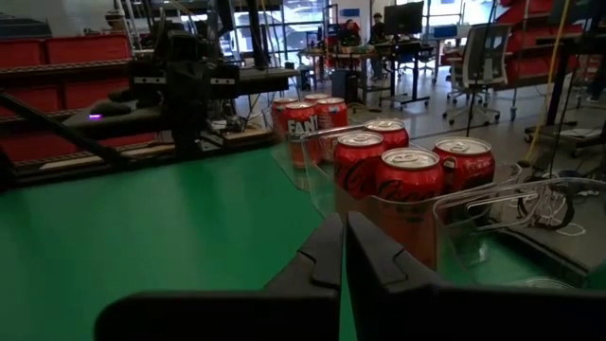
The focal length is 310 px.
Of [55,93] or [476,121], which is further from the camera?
[476,121]

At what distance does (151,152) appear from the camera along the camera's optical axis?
2.415 ft

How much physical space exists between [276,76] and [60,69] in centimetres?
192.8

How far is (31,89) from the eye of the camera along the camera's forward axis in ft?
7.05

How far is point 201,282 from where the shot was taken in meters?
0.35

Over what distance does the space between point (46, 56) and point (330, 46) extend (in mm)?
3734

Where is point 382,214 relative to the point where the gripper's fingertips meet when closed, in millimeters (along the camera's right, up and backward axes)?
(65, -22, -193)

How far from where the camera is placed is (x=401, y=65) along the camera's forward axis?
16.844ft

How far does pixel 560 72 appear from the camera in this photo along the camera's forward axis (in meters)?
3.12

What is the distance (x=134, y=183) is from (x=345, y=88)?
4.73 metres

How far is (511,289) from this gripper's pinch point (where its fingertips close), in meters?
0.07

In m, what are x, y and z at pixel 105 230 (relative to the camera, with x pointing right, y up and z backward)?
(-0.304, -0.088, -0.468)

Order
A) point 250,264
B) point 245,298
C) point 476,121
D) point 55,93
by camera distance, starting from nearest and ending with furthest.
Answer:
point 245,298 → point 250,264 → point 55,93 → point 476,121

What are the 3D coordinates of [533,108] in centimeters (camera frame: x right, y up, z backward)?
(319.5, 90.1, -426.9)

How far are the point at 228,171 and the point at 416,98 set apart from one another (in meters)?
4.81

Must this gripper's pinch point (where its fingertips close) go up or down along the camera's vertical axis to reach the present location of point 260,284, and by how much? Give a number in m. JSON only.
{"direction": "down", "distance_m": 0.104}

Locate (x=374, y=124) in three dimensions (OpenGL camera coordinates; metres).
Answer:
(0.096, 0.067, -0.426)

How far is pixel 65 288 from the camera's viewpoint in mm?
354

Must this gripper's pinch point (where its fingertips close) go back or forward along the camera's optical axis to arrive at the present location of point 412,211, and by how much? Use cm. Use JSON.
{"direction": "forward", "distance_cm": 17.9}

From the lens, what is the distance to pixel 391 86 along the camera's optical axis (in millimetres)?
5041

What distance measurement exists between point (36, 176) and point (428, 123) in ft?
13.44

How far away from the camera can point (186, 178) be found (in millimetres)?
630

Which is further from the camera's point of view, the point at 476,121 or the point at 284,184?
the point at 476,121

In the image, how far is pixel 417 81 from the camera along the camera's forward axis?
4.92 meters

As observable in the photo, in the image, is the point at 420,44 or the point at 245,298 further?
the point at 420,44

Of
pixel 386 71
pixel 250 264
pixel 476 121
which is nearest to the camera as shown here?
pixel 250 264

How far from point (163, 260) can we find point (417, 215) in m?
0.31
